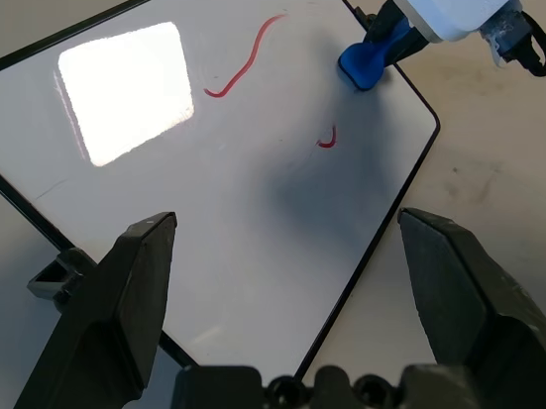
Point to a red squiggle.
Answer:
(249, 61)

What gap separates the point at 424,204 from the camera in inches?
6.05

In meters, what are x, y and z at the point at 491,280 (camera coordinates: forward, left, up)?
(0.059, -0.032, -0.011)

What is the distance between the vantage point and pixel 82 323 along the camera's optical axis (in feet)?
0.167

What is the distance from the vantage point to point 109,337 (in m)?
0.053

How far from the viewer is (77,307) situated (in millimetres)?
53

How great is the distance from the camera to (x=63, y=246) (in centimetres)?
7.5

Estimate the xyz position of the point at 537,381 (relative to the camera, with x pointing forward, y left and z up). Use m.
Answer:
(0.050, -0.033, -0.022)

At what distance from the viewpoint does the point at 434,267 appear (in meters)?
0.071

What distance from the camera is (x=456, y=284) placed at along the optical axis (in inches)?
2.48

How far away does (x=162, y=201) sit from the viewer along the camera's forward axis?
0.300ft
